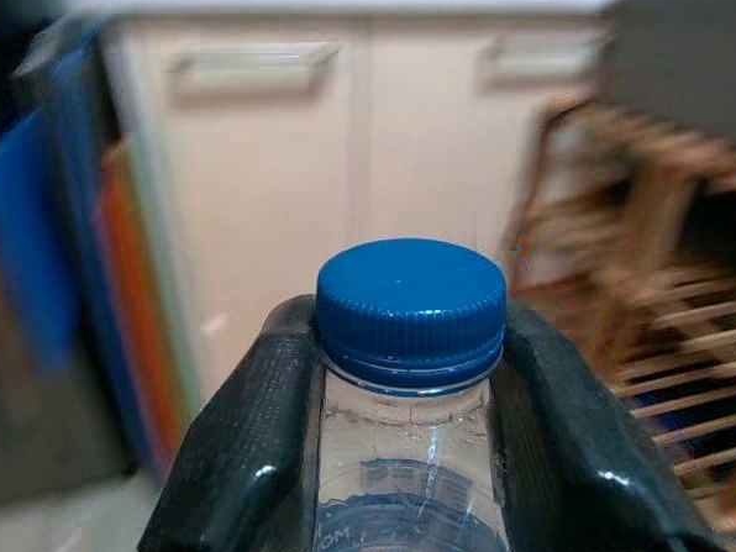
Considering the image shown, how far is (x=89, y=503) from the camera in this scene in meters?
0.917

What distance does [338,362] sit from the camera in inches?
2.84

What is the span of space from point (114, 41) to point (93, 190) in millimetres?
177

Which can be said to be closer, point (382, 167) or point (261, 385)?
point (261, 385)

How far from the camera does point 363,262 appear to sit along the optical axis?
0.264 ft

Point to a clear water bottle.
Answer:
(410, 468)

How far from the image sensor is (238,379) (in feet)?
0.220

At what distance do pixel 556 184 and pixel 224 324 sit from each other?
2.062 feet

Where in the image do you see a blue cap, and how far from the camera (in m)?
(410, 305), 0.068 m

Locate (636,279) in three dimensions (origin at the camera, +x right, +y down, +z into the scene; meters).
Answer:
(0.382, 0.005, 0.717)

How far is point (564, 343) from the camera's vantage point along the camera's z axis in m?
0.079

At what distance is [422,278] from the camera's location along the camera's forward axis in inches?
2.93

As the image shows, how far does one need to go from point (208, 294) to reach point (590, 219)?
668 millimetres

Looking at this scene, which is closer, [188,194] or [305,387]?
[305,387]

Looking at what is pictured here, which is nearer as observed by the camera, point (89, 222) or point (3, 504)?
point (89, 222)

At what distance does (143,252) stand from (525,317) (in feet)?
2.278

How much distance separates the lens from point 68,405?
2.636ft

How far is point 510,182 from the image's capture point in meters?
0.882

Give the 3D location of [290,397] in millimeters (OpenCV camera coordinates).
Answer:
(-10, 15, 62)
